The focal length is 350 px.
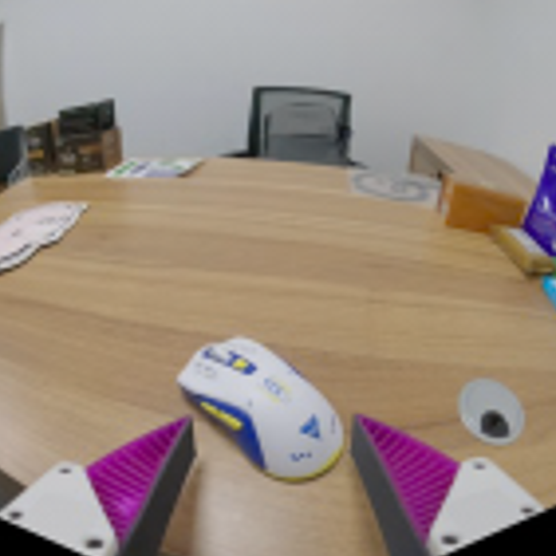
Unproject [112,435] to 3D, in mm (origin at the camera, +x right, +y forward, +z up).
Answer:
(-111, 195, -106)

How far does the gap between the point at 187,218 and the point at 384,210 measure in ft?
1.011

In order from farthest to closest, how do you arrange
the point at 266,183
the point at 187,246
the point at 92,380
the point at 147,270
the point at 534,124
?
the point at 534,124 > the point at 266,183 > the point at 187,246 > the point at 147,270 > the point at 92,380

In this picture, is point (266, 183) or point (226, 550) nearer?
point (226, 550)

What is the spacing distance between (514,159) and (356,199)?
151.5cm

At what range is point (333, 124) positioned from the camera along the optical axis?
1.236 m

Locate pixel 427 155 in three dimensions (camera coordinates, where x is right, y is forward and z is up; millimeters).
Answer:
(552, 1128, 450)

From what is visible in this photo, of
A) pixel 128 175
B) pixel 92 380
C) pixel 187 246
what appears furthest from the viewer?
pixel 128 175

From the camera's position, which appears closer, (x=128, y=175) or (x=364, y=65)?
(x=128, y=175)

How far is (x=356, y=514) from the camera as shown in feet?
0.531

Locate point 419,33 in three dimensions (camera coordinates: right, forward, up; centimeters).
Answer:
(70.0, 123.9, 118.8)

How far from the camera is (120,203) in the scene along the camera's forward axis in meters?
0.535

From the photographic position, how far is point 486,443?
196 millimetres

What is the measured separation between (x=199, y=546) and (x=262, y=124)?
1.444 m

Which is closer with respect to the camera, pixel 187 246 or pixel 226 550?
pixel 226 550

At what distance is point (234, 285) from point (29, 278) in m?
0.260

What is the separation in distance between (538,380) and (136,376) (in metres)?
0.354

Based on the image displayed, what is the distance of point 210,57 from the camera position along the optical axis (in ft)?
4.885

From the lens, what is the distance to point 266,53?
144.8cm

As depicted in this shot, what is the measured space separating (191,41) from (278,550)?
6.404 feet

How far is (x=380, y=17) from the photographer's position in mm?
1238

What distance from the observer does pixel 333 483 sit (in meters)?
0.180

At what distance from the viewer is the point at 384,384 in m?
0.247
